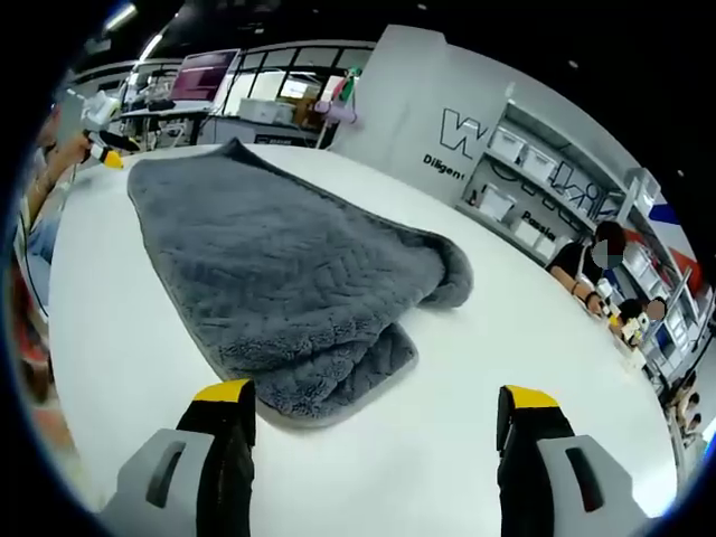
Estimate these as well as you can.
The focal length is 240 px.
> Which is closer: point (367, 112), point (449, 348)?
Point (449, 348).
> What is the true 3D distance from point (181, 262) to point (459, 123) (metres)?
Approximately 2.83 meters.
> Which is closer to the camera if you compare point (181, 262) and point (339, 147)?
Point (181, 262).
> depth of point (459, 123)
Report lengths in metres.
Approximately 2.09 meters.
